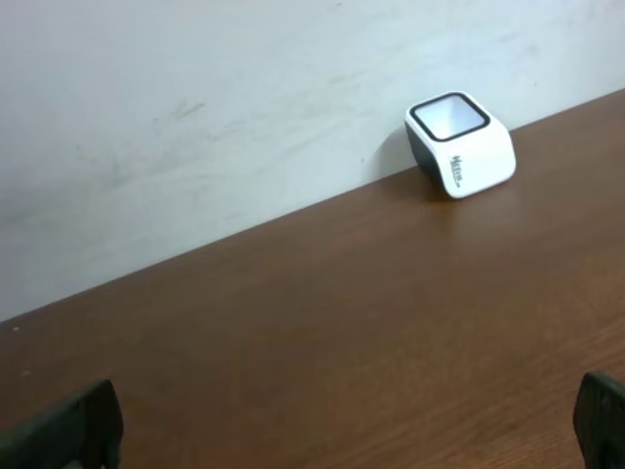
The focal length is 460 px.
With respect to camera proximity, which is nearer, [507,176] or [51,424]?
[51,424]

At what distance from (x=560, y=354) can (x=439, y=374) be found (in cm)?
8.1

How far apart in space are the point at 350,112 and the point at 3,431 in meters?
0.497

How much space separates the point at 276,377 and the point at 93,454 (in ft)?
0.951

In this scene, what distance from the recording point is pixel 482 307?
35.5 cm

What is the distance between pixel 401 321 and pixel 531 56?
0.448 meters

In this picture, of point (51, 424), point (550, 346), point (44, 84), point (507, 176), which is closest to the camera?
point (51, 424)

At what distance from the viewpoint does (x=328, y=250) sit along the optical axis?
51.7cm

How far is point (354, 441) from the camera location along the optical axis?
0.960ft

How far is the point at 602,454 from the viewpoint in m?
0.080

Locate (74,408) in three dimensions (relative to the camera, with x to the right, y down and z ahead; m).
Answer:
(-0.041, 0.030, 0.083)

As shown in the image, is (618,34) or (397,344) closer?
(397,344)

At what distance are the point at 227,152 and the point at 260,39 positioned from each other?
143mm

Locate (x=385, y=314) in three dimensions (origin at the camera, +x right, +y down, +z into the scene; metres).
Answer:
(0.063, 0.068, 0.389)

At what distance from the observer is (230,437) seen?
332mm

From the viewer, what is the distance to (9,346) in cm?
57.7

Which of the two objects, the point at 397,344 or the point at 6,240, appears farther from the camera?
the point at 6,240

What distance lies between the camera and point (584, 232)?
1.281ft

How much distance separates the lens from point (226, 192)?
62.1 centimetres

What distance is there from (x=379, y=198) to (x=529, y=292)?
0.269 m

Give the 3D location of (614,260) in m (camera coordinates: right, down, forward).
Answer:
(0.241, 0.021, 0.348)

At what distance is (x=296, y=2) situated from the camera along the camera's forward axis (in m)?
0.542

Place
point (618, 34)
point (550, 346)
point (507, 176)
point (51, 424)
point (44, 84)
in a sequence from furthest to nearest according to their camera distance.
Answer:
1. point (618, 34)
2. point (44, 84)
3. point (507, 176)
4. point (550, 346)
5. point (51, 424)
